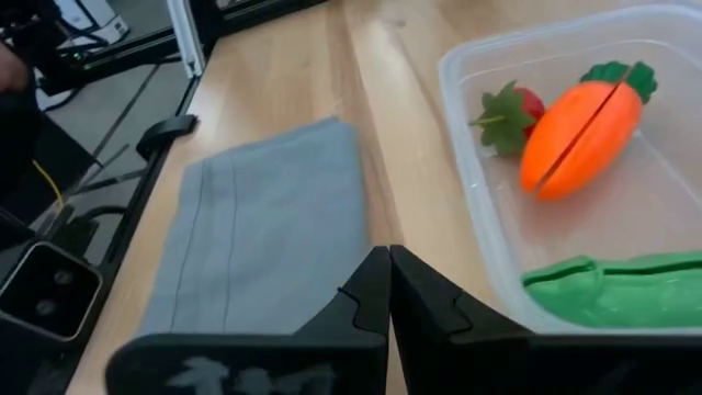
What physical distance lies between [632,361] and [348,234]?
147mm

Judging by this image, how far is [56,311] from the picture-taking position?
180 millimetres

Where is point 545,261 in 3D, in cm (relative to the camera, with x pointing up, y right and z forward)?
(-2.7, 8.2, 15.3)

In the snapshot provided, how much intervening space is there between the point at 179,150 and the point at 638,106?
315mm

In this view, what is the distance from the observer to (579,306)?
0.388 feet

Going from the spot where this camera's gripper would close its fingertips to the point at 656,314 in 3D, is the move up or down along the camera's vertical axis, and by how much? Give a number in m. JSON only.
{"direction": "down", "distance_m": 0.018}

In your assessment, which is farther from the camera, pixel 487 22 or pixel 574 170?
pixel 487 22

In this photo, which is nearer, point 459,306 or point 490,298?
point 459,306

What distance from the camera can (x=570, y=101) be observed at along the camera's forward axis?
169 millimetres

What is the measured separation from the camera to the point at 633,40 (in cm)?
19.4

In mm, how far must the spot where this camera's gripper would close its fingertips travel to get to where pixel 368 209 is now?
94

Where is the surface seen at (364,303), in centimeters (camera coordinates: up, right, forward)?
(-2.0, 0.2, 6.8)

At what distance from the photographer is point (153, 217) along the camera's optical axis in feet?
0.82

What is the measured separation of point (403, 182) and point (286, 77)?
0.20 meters

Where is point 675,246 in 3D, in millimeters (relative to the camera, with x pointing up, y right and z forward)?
(-19, 130, 143)

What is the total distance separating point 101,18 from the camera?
9.727ft

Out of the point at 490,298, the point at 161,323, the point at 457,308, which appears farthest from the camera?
the point at 161,323

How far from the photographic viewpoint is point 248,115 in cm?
31.3

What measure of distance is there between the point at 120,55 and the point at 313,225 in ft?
1.58

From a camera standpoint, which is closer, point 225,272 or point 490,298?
point 490,298

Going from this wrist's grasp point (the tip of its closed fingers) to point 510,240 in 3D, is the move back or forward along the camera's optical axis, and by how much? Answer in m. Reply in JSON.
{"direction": "forward", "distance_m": 0.054}

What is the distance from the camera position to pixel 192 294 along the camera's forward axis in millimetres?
178

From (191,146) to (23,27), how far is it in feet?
1.12

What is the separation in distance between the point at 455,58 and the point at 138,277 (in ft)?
0.73

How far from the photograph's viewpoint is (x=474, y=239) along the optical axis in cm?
17.0

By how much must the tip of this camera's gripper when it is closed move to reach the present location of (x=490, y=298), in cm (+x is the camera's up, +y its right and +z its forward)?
(-2.3, 4.7, 4.0)

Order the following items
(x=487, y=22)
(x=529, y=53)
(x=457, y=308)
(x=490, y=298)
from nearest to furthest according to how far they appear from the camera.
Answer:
(x=457, y=308)
(x=490, y=298)
(x=529, y=53)
(x=487, y=22)
